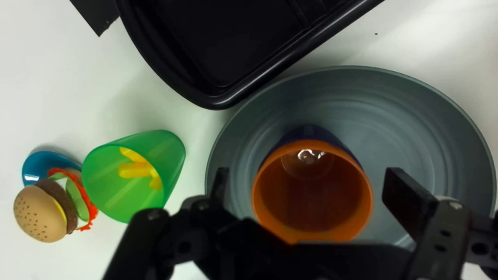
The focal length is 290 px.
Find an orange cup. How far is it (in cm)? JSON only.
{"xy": [313, 199], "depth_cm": 25.3}
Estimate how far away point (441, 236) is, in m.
0.09
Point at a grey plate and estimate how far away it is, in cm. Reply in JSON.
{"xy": [405, 129], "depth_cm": 25.9}
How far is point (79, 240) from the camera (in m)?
0.39
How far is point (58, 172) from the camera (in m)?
0.32
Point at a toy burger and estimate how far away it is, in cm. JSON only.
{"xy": [56, 211], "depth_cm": 29.0}
